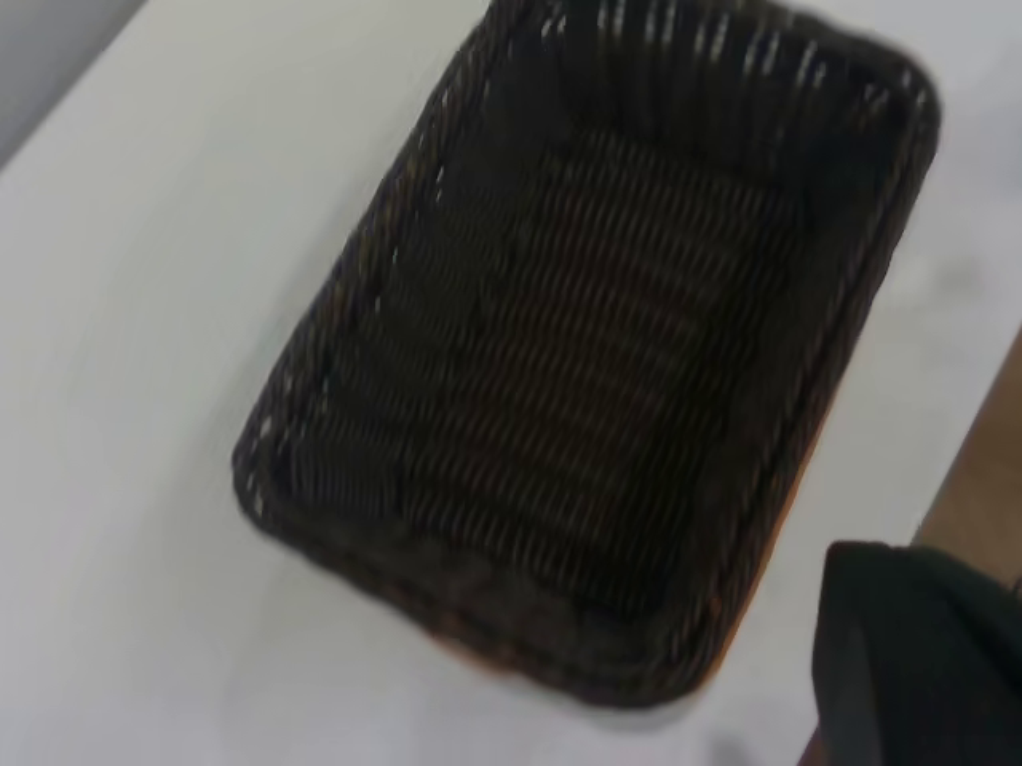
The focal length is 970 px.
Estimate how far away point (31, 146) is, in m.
0.62
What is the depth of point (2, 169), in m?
0.62
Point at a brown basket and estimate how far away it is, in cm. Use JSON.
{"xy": [537, 415], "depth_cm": 51.3}
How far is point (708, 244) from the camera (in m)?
0.53
